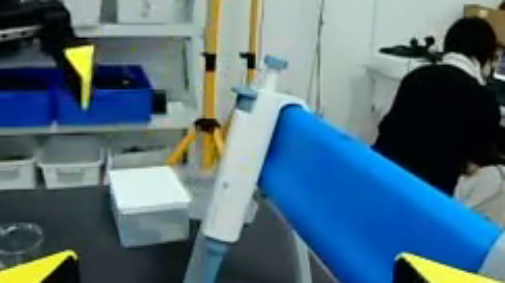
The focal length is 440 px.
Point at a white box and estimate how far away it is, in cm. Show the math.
Position in the image: (150, 200)
Edges: (114, 210), (190, 201)
Span in the image = √((190 − 114)² + (210 − 201)²) = 77 px
True span ≈ 10.6 cm
Depth = focal length × true span ÷ span in the image = 440 × 10.6 ÷ 77 = 60.6 cm
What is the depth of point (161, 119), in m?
1.95
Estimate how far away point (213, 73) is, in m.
1.85
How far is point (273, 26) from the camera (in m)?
2.58
